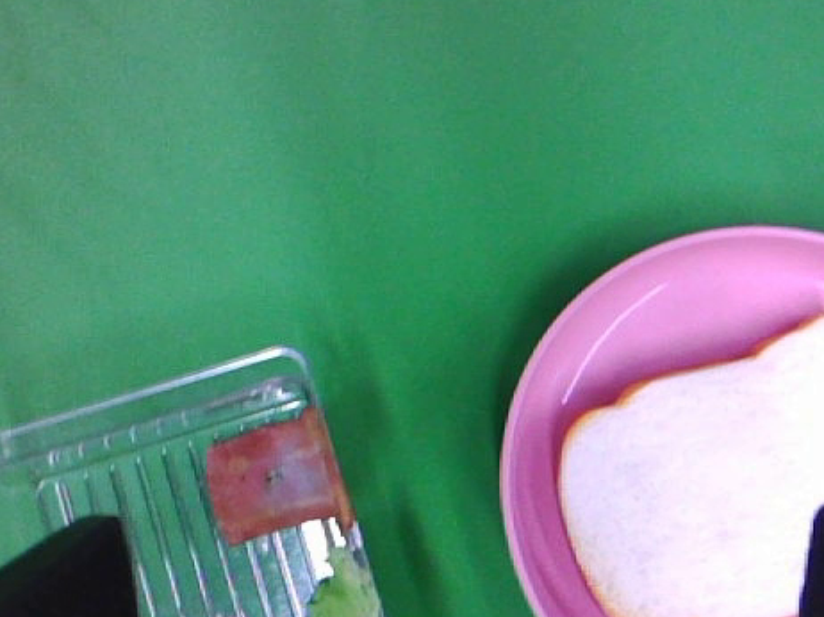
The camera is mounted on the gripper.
(1) Lateral shift needed to align the end effector with the bread at column 694, row 482? Answer in centimeters.
Solution: For the bread at column 694, row 482: 9.0 centimetres right.
(2) distance from fingertips to the plate at column 694, row 300? Answer in centimeters.
Solution: It's 26.9 centimetres.
(3) From the fingertips, how far forward (along the gripper axis) is the bread at column 694, row 482? Answer in centimeters.
Solution: 19.5 centimetres ahead.
